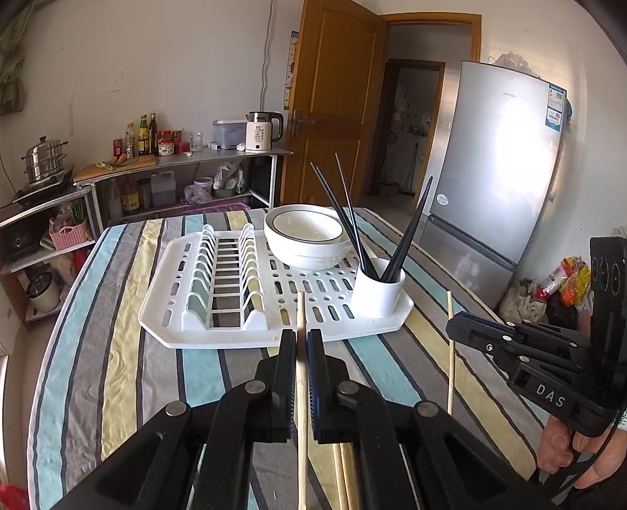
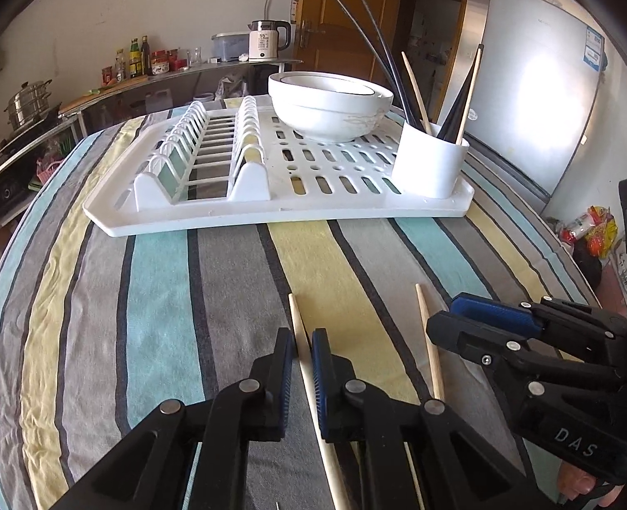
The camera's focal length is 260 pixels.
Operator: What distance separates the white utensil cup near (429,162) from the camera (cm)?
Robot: 20.4 cm
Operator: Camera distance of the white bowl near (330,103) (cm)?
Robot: 22.7 cm
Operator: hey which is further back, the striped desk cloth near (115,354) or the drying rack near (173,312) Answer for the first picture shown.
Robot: The drying rack
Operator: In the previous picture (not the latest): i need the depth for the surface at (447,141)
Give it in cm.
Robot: 239.1 cm
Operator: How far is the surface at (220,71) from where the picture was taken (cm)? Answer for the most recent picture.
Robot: 115.2 cm
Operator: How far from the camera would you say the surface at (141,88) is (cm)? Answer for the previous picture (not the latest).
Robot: 102.8 cm
